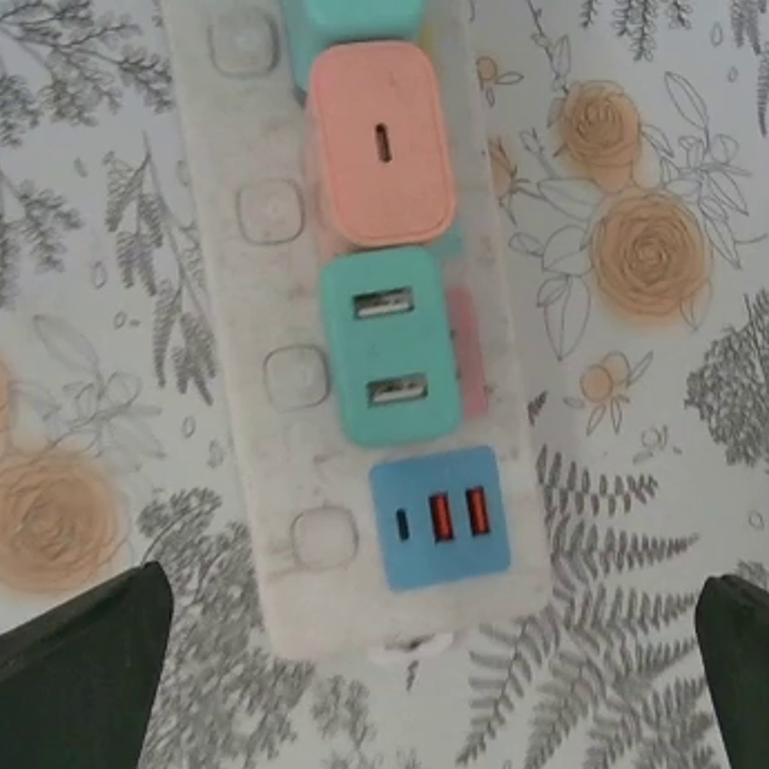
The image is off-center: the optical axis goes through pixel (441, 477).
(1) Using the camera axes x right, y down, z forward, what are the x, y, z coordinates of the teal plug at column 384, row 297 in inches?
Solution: (-0.5, -1.5, 7.2)
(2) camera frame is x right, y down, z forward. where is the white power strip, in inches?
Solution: (-1.2, 1.2, 8.9)
